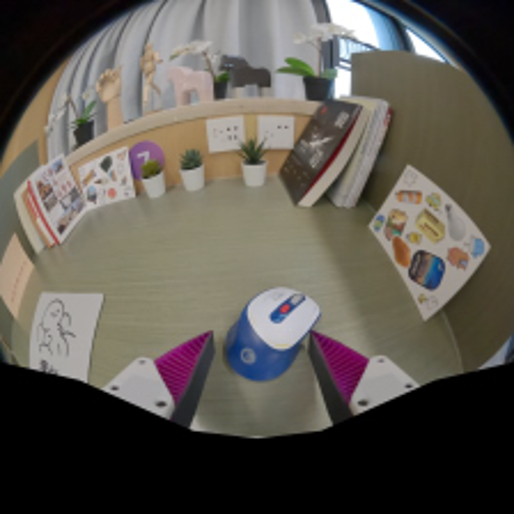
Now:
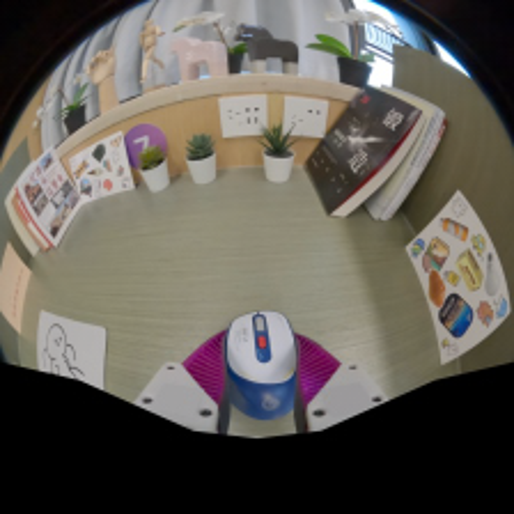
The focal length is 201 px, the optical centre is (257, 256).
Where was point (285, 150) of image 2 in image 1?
[259, 159]
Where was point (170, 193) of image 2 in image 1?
[166, 199]
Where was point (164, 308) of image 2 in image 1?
[156, 274]
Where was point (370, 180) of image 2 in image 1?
[326, 171]
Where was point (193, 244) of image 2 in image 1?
[184, 230]
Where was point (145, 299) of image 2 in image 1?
[141, 270]
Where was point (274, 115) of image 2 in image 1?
[250, 132]
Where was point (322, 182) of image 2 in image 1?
[291, 183]
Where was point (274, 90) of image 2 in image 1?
[249, 111]
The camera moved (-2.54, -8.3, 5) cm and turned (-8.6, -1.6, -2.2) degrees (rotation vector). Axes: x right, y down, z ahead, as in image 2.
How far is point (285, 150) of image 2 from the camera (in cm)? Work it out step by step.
Same point in image 1: (259, 159)
Lens distortion: too large to triangulate
Estimated depth ≈ 33.1 cm
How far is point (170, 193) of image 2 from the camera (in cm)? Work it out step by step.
Same point in image 1: (166, 199)
Lens distortion: too large to triangulate
Estimated depth ≈ 36.0 cm
